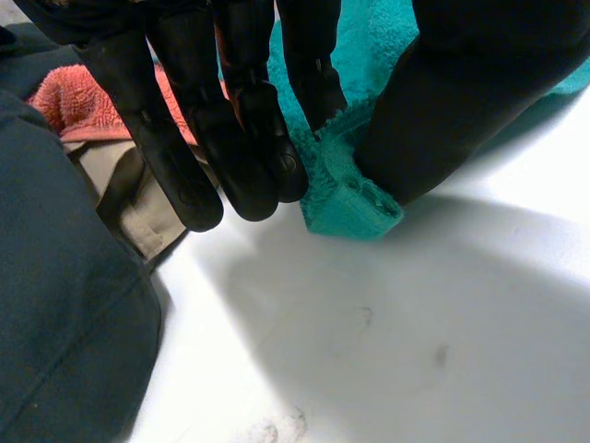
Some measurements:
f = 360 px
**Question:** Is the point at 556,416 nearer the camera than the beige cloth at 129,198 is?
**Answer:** Yes.

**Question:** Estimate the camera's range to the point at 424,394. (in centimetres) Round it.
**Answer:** About 11 centimetres.

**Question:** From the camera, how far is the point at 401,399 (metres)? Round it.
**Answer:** About 0.11 metres.

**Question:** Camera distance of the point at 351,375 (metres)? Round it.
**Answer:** About 0.12 metres.

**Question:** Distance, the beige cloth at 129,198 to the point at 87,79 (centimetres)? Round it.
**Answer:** About 7 centimetres.

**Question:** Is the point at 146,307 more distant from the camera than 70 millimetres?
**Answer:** Yes.

